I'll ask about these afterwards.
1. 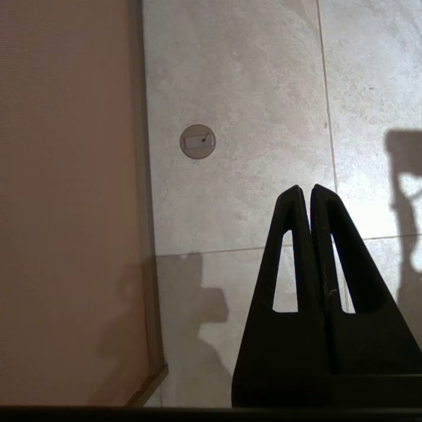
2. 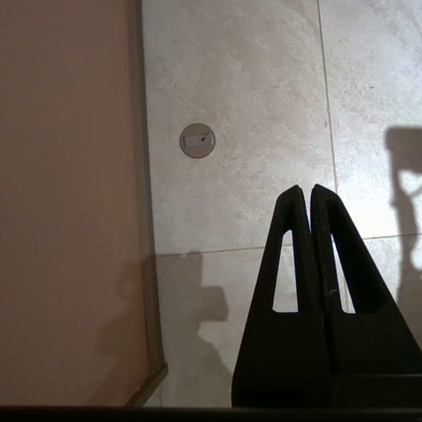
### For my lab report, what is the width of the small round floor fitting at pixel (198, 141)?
60 mm

